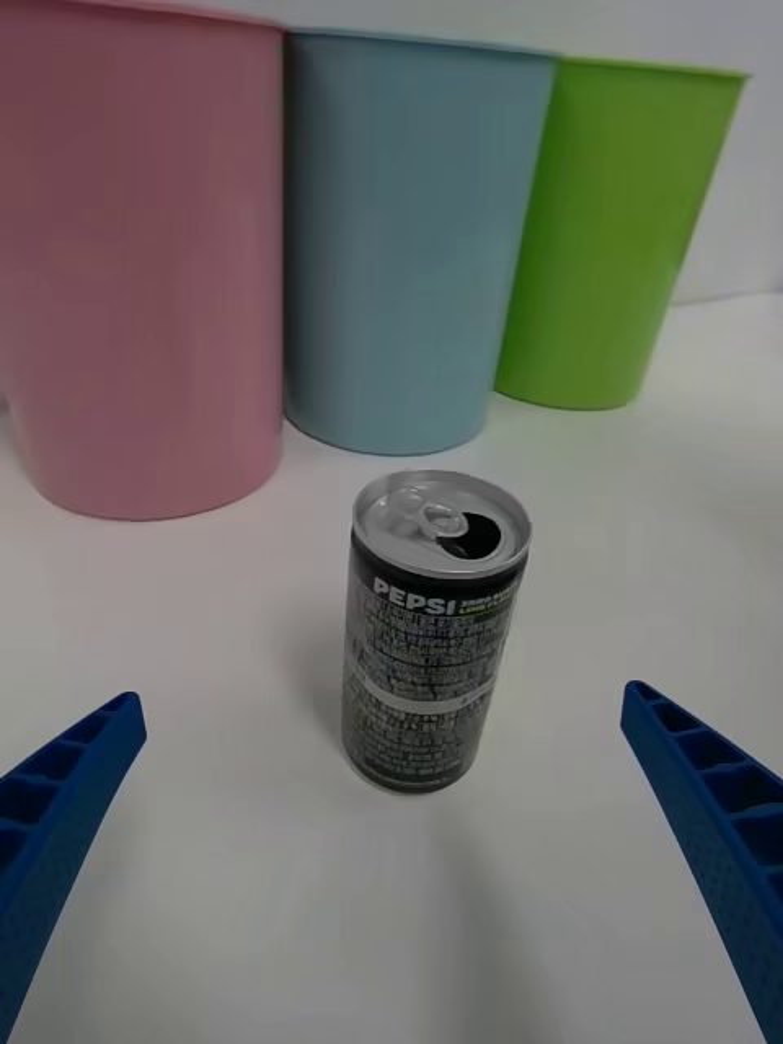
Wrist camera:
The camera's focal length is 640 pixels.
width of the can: 0.051 m.
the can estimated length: 0.112 m.
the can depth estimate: 0.183 m.
